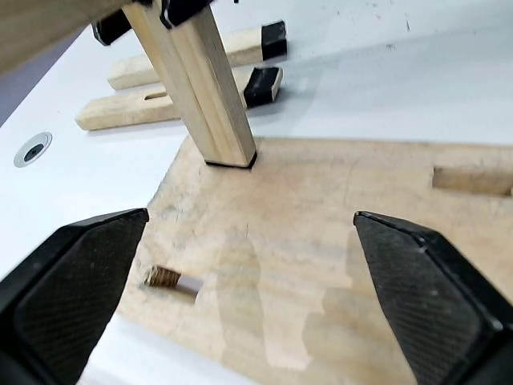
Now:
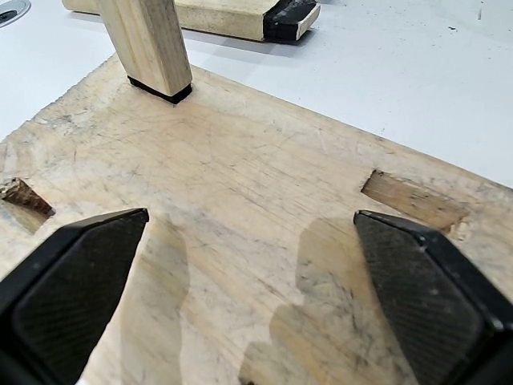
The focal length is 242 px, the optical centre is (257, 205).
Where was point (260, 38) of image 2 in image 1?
[246, 107]
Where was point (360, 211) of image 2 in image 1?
on the gripper
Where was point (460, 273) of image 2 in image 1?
on the gripper
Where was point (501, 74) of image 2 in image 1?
[442, 67]
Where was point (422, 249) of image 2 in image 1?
on the gripper
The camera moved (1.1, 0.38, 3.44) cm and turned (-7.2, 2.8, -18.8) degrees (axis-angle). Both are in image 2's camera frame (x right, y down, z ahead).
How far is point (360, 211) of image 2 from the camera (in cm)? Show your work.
Match in image 1: it moves with the camera, so can't triangulate
Depth ≈ 9.0 cm
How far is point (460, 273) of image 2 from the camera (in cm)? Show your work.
Match in image 1: it moves with the camera, so can't triangulate
Depth ≈ 5.5 cm
